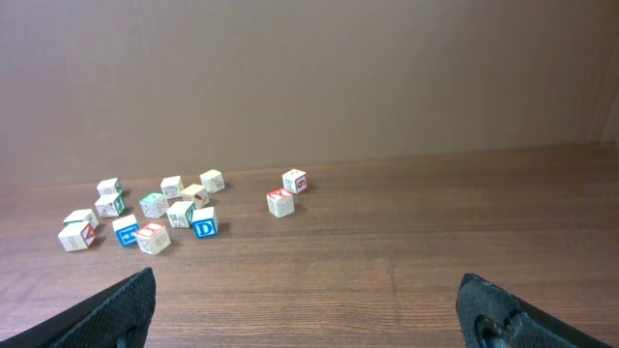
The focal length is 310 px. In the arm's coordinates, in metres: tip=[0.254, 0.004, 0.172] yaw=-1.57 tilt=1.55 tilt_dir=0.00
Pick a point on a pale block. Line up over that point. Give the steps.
Pale block: pixel (280, 199)
Going straight down, the gripper lands: below the image
Offset right in the image ≈ -0.056 m
Offset up in the image ≈ 0.331 m
Image right, in the arm's axes = (cos(yaw), sin(yaw)) = (cos(-1.57), sin(-1.57)) = (0.001, -1.000)
Image up, in the arm's axes = (-sin(yaw), cos(yaw)) = (1.000, 0.001)
Move = offset right × image right + offset up × image up = -0.056 × (0.001, -1.000) + 0.331 × (1.000, 0.001) = (0.331, 0.056) m
New position = tip + move = (0.254, 0.004) + (0.331, 0.056) = (0.585, 0.060) m
Distance to move = √(0.331² + 0.056²) = 0.336 m
Lined up to begin with (within 0.02 m)? 0.336 ≥ 0.02, so no
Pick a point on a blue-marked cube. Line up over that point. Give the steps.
Blue-marked cube: pixel (205, 217)
Going straight down, the gripper lands: below the image
Offset right in the image ≈ -0.159 m
Offset up in the image ≈ 0.296 m
Image right, in the arm's axes = (cos(yaw), sin(yaw)) = (cos(-1.57), sin(-1.57)) = (0.001, -1.000)
Image up, in the arm's axes = (-sin(yaw), cos(yaw)) = (1.000, 0.001)
Move = offset right × image right + offset up × image up = -0.159 × (0.001, -1.000) + 0.296 × (1.000, 0.001) = (0.296, 0.159) m
New position = tip + move = (0.254, 0.004) + (0.296, 0.159) = (0.550, 0.163) m
Distance to move = √(0.296² + 0.159²) = 0.336 m
Lined up to begin with (within 0.02 m)? 0.336 ≥ 0.02, so no
